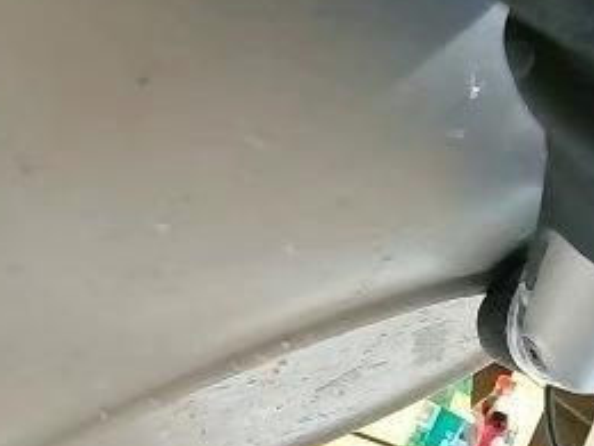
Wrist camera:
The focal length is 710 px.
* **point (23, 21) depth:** 7.2 centimetres
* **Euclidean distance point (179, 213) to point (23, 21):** 2.6 centimetres
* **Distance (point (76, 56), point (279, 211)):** 2.9 centimetres
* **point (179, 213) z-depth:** 8.4 centimetres
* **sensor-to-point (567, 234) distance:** 8.9 centimetres
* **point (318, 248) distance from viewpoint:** 9.1 centimetres
